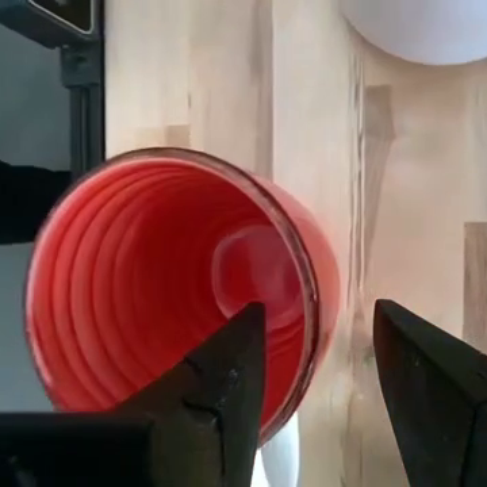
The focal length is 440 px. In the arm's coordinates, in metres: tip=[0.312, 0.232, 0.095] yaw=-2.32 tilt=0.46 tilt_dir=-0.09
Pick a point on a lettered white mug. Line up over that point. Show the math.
Lettered white mug: pixel (429, 31)
Where the gripper would land: (366, 282)
Gap right in the picture ≈ 0.029 m
Gap up in the picture ≈ 0.113 m
Picture right, in the arm's axes = (cos(yaw), sin(yaw)) = (cos(-2.32), sin(-2.32)) = (-0.681, -0.732)
Picture up, in the arm's axes = (-sin(yaw), cos(yaw)) = (0.732, -0.681)
Move = gap right × picture right + gap up × picture up = 0.029 × (-0.681, -0.732) + 0.113 × (0.732, -0.681) = (0.063, -0.098) m
Goal = tip + move = (0.312, 0.232) + (0.063, -0.098) = (0.375, 0.134) m
Distance to move = √(0.063² + (-0.098)²) = 0.117 m
Already lined up (within 0.02 m)? 0.117 ≥ 0.02, so no
